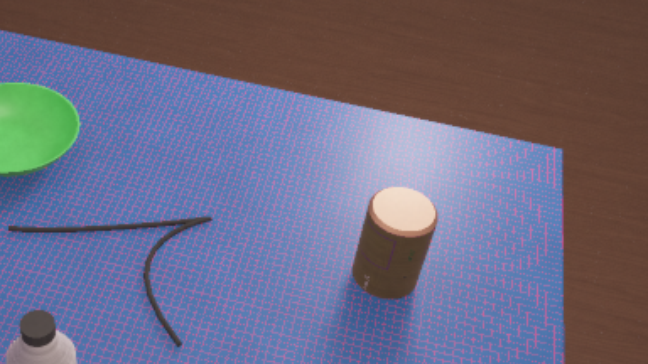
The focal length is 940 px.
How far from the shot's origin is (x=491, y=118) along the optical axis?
243.1cm

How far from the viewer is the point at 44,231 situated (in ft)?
3.438

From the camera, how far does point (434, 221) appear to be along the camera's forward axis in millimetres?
1003

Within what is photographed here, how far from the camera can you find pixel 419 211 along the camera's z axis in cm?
100.9

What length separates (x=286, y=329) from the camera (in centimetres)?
100.5

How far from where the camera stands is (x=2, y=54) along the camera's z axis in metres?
1.280

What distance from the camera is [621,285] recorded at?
207.0 cm
